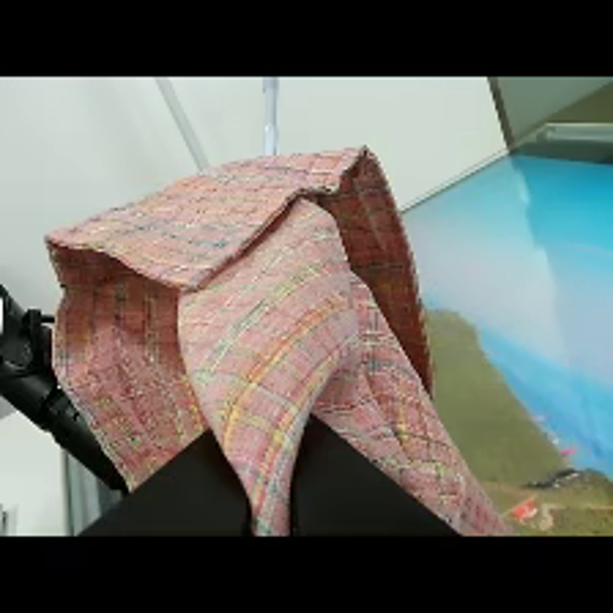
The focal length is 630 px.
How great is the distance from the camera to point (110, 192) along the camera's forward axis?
3.623 ft

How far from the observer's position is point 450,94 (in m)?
1.224

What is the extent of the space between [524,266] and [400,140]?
0.487m

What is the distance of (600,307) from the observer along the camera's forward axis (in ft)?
2.268

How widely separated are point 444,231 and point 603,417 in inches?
22.41

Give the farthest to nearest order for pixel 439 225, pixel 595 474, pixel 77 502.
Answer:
pixel 439 225 → pixel 77 502 → pixel 595 474

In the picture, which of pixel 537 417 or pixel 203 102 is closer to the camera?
pixel 537 417

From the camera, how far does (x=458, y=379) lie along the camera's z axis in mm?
687

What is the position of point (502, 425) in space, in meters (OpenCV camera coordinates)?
(0.224, 0.081, 0.595)

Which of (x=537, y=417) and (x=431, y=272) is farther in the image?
(x=431, y=272)

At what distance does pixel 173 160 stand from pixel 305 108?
0.267m

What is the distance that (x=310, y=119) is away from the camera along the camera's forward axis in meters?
1.180

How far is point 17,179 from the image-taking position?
1.053m

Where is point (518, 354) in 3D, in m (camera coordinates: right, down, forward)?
(0.273, 0.015, 0.678)

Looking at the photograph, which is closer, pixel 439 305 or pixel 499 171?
pixel 439 305

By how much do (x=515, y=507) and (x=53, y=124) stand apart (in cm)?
91.4

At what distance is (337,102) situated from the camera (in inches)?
45.96

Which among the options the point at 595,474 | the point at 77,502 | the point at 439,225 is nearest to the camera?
the point at 595,474

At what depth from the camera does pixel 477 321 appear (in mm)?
771

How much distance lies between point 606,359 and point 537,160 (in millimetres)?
694

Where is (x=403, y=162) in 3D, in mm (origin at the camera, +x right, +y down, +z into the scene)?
(272, -351, 1240)

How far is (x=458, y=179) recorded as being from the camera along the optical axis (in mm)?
1273

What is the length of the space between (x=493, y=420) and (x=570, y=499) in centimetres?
12.4
